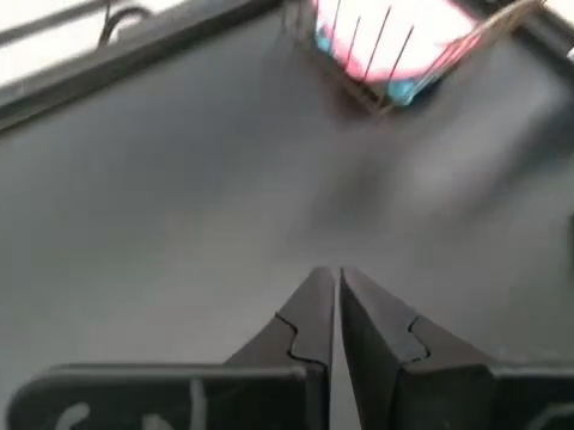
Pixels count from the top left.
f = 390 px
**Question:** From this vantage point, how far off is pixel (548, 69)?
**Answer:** 49.5 cm from the camera.

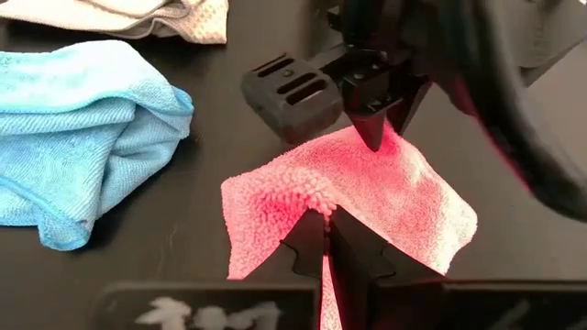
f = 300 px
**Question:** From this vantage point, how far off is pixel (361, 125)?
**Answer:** 18.9 cm from the camera.

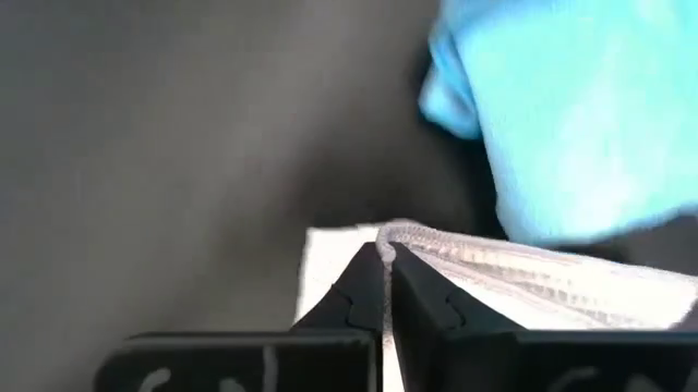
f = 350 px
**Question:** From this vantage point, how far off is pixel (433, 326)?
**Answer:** 6.1 cm from the camera.

